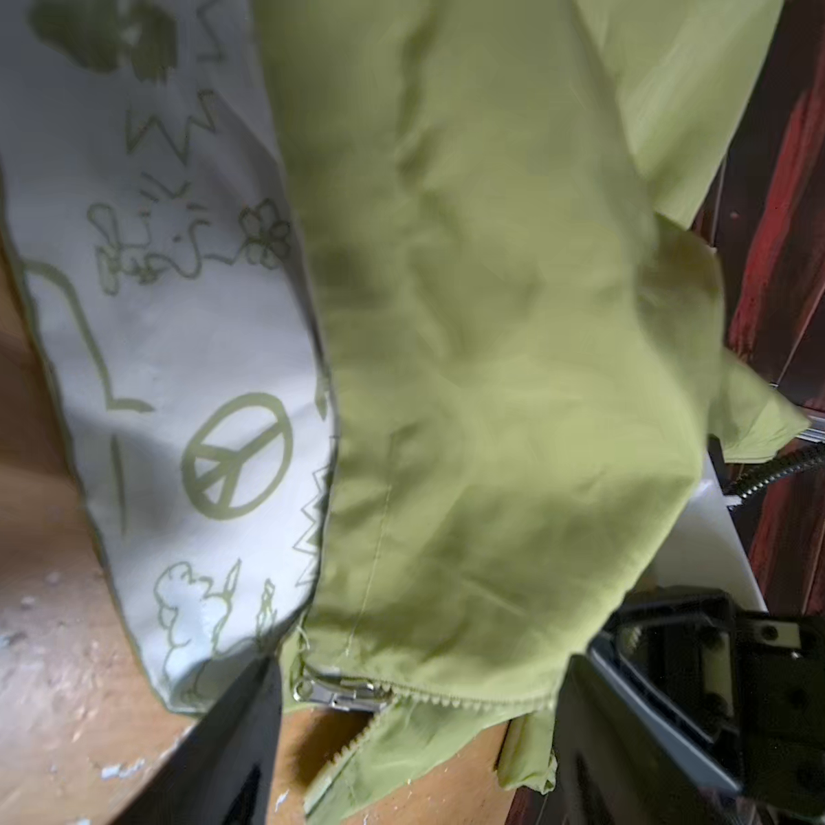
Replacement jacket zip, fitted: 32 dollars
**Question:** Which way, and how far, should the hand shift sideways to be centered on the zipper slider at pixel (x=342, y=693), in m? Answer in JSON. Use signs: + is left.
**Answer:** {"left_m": 0.024}

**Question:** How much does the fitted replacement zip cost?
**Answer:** 32 dollars

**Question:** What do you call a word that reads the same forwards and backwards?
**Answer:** It is called a palindrome.

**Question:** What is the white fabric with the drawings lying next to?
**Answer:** It is right beside the plain green fabric, on a brown surface.

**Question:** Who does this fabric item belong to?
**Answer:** The photo can't tell us who owns it.

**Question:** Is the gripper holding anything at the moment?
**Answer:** It doesn't clearly seem to be gripping anything, though its fingers are right by the zippered edge of the green fabric.

